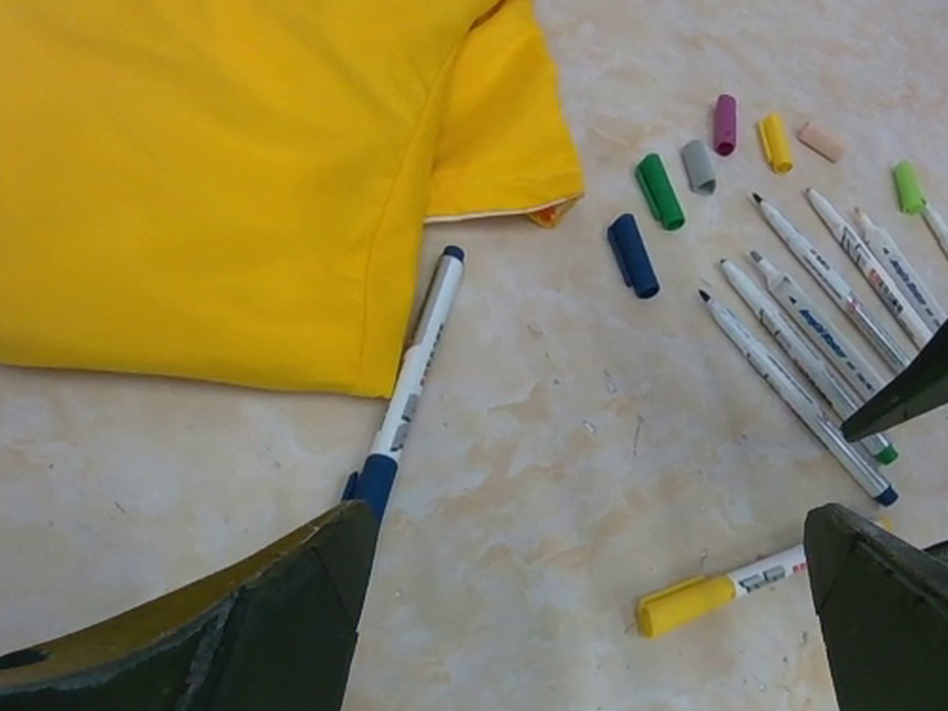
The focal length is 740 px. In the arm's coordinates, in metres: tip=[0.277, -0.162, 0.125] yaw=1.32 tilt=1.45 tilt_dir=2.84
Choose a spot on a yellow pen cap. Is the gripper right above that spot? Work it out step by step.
Yellow pen cap: pixel (772, 129)
Spot straight below the gripper: (454, 659)
Error right in the picture ~ 0.155 m
Error up in the picture ~ 0.329 m
Picture right, in the arm's axes = (cos(yaw), sin(yaw)) = (cos(1.32), sin(1.32)) = (0.248, 0.969)
Picture up, in the arm's axes = (-sin(yaw), cos(yaw)) = (-0.969, 0.248)
Move = error right * picture right + error up * picture up = 0.155 * (0.248, 0.969) + 0.329 * (-0.969, 0.248) = (-0.280, 0.232) m
New position = tip + move = (0.277, -0.162) + (-0.280, 0.232) = (-0.003, 0.070) m
Length of the move = sqrt((-0.280)**2 + 0.232**2) = 0.364 m
Lined up (within 0.02 m)? 0.364 >= 0.02, so no
